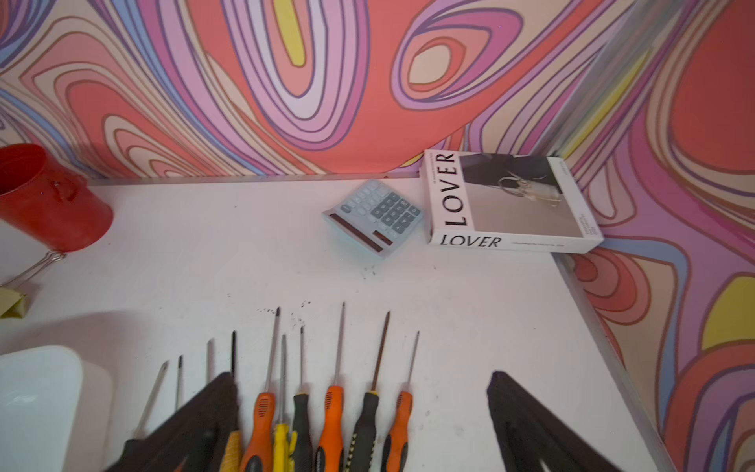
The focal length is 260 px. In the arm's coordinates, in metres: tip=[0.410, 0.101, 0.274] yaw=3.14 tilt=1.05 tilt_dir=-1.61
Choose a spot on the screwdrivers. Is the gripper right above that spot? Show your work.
Screwdrivers: at (331, 421)
Spot straight below the gripper: (356, 413)
Gap right in the image ≈ -0.028 m
Gap up in the image ≈ -0.008 m
Image right, in the arm's axes = (cos(yaw), sin(yaw)) = (cos(3.14), sin(3.14)) = (-1.000, 0.002)
Image up, in the arm's axes = (-sin(yaw), cos(yaw)) = (-0.002, -1.000)
Move = gap right × image right + gap up × image up = -0.028 × (-1.000, 0.002) + (-0.008) × (-0.002, -1.000) = (0.028, 0.008) m
Target = tip + move = (0.410, 0.101) + (0.028, 0.008) = (0.438, 0.109) m
Distance to move = √(0.028² + 0.008²) = 0.029 m
Lined up (within 0.02 m)? 0.029 ≥ 0.02, so no
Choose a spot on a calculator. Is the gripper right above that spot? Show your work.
Calculator: at (374, 217)
Spot straight below the gripper: (356, 413)
Gap right in the image ≈ 0.022 m
Gap up in the image ≈ 0.257 m
Image right, in the arm's axes = (cos(yaw), sin(yaw)) = (cos(3.14), sin(3.14)) = (-1.000, 0.002)
Image up, in the arm's axes = (-sin(yaw), cos(yaw)) = (-0.002, -1.000)
Move = gap right × image right + gap up × image up = 0.022 × (-1.000, 0.002) + 0.257 × (-0.002, -1.000) = (-0.023, -0.257) m
Target = tip + move = (0.410, 0.101) + (-0.023, -0.257) = (0.387, -0.156) m
Distance to move = √((-0.023)² + (-0.257)²) = 0.258 m
Lined up (within 0.02 m)? 0.258 ≥ 0.02, so no
